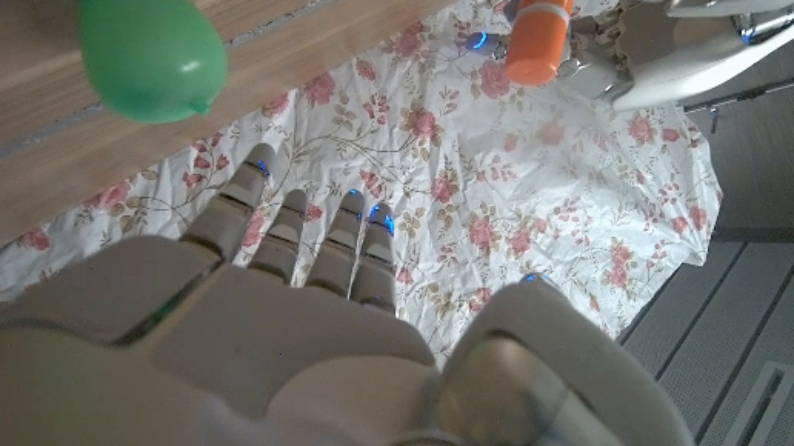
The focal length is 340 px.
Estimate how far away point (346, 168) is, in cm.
63.3
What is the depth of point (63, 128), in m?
0.29
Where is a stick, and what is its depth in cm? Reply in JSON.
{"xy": [543, 8], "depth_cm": 17.8}
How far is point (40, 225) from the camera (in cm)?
47.6
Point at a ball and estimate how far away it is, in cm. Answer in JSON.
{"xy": [150, 37], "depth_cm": 17.0}
